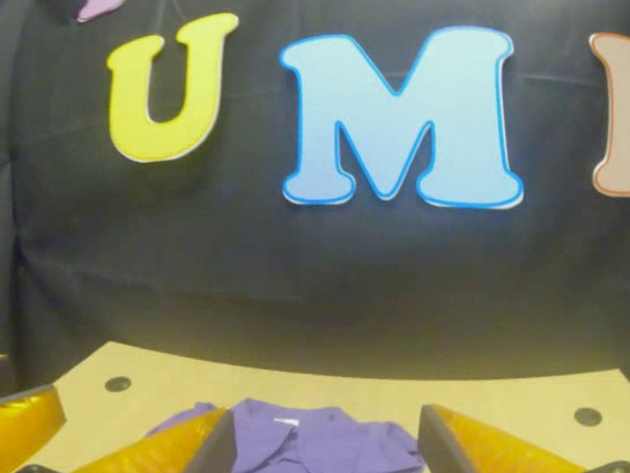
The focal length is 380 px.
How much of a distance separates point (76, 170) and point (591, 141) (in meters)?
1.02

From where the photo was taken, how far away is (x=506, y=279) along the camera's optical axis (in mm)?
560

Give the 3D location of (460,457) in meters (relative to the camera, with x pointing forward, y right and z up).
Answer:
(0.094, 0.047, -0.081)

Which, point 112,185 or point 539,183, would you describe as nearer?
point 539,183

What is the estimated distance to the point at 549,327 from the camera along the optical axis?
568 mm

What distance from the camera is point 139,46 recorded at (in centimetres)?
64.3

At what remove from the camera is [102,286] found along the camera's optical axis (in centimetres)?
75.8

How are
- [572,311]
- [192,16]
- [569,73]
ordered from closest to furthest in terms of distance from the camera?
1. [569,73]
2. [572,311]
3. [192,16]

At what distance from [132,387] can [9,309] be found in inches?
21.54

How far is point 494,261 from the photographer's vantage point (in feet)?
1.82

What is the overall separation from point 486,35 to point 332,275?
1.770ft

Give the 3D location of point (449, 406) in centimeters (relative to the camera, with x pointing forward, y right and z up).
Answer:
(55.0, 23.2, -33.2)

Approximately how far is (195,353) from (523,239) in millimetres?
700

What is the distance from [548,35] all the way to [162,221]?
2.678 ft

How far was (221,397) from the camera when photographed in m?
0.60

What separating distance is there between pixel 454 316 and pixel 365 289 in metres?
0.17

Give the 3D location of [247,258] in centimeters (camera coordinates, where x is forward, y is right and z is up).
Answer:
(66.3, -12.2, -4.5)

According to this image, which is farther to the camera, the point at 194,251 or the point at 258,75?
the point at 194,251

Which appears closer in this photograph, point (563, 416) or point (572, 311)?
point (563, 416)

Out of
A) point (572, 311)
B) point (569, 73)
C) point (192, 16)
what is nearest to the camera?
point (569, 73)

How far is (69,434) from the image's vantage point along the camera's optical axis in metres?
0.44

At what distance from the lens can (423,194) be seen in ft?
1.82

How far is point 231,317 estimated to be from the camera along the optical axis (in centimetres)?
70.3
